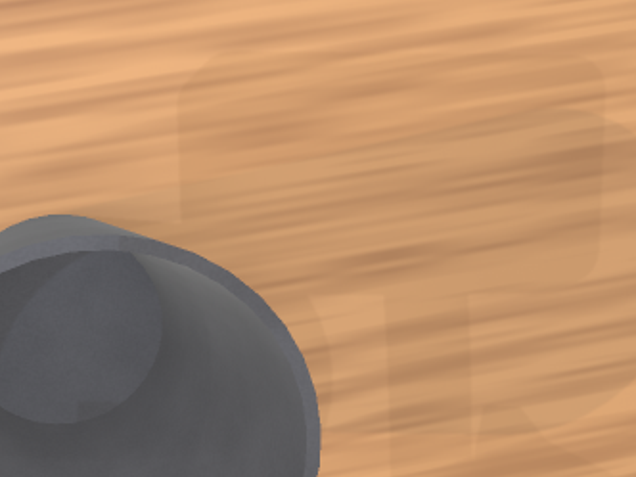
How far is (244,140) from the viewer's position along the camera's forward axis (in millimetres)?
298

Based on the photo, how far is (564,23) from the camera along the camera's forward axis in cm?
32.1

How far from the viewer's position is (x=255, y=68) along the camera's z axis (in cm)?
29.5

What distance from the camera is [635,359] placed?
0.35m

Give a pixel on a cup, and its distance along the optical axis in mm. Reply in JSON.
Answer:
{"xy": [89, 445], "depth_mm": 283}

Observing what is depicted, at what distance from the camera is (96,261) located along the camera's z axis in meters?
0.29
